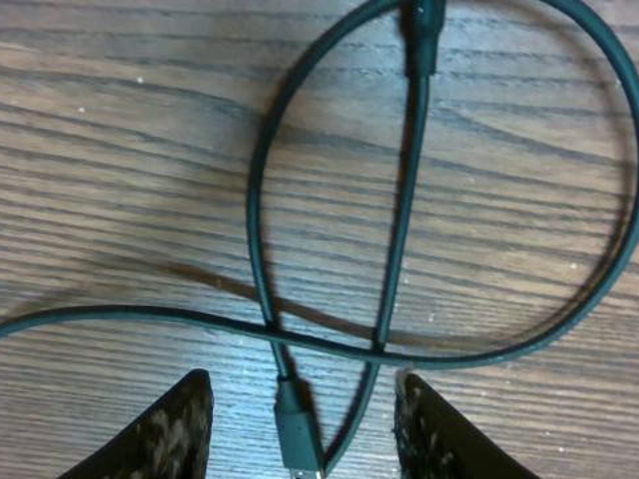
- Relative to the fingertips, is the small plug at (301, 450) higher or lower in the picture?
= lower
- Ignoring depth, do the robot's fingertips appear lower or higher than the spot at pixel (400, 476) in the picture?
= higher
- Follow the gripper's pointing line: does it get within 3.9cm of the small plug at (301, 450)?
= nope
